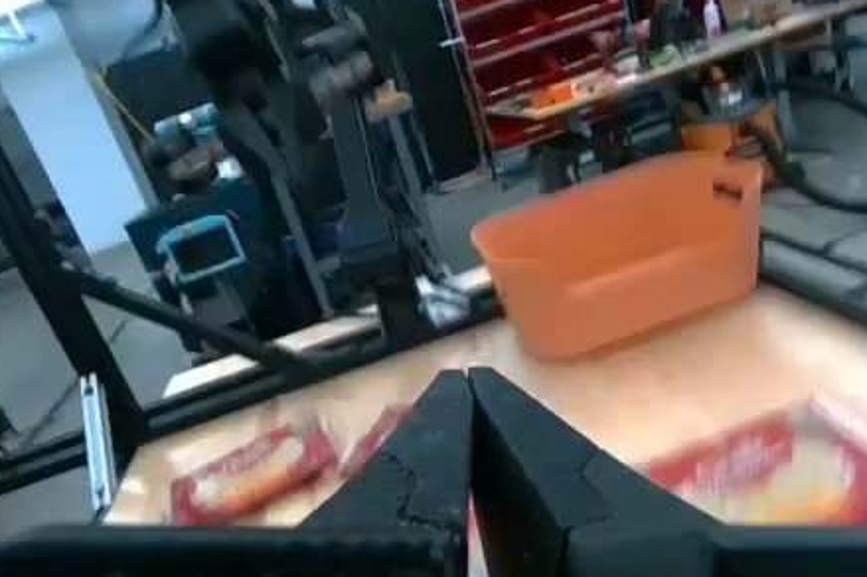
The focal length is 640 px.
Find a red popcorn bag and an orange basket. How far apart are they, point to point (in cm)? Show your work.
Red popcorn bag: at (285, 457), depth: about 59.6 cm
Orange basket: at (662, 271), depth: about 58.8 cm
Difference in the image plane: about 38.9 cm
Depth difference = 59.6 - 58.8 = 0.8 cm
Straight-line distance = sqrt(difference in the image plane^2 + depth difference^2) = sqrt(38.9^2 + 0.8^2) = 38.9 cm
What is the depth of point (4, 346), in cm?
344.6
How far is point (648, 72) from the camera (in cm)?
286.0
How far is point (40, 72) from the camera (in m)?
3.433
